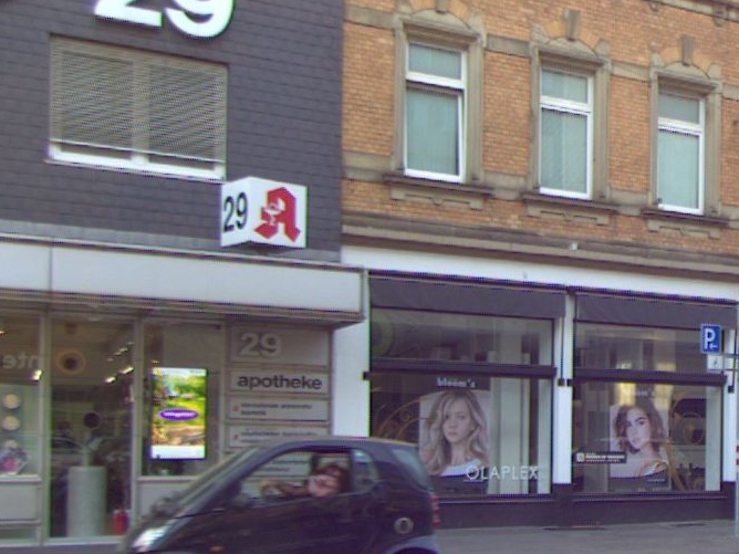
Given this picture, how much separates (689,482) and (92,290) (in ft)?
33.4

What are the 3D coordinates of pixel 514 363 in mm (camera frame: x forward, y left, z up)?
(17600, -2325, -1311)

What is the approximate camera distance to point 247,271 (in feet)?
48.5

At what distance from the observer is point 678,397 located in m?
23.0

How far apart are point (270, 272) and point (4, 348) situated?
27.5ft

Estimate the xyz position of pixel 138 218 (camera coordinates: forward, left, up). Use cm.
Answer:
(1603, 298, 70)

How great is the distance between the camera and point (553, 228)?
18.0m

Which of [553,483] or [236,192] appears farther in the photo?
[553,483]

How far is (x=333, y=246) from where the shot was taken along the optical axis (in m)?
16.9

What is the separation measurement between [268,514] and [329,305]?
21.2 feet

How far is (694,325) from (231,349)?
6.64 m

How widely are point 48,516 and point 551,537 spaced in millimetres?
7134

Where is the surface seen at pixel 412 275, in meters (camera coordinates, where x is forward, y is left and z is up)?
(17.02, -0.68, 0.01)

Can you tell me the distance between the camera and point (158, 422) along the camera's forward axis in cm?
1614

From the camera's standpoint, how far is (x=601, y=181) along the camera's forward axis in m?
18.4

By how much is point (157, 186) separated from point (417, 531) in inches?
328

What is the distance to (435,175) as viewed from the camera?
1730cm

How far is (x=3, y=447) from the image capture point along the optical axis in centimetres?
1542

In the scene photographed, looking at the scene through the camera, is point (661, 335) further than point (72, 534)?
Yes

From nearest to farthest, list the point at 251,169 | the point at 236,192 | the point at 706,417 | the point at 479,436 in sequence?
the point at 236,192 < the point at 251,169 < the point at 479,436 < the point at 706,417

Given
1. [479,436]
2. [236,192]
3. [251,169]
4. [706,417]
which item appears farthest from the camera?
[706,417]

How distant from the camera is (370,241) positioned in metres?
17.0
